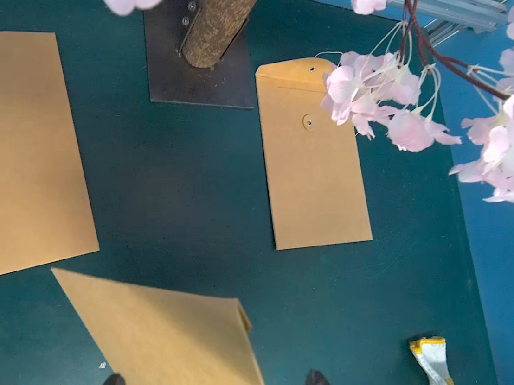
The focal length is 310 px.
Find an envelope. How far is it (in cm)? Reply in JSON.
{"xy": [311, 160], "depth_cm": 45.3}
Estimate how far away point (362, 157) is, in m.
0.493
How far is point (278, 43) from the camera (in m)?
0.465
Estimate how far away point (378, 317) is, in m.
0.458
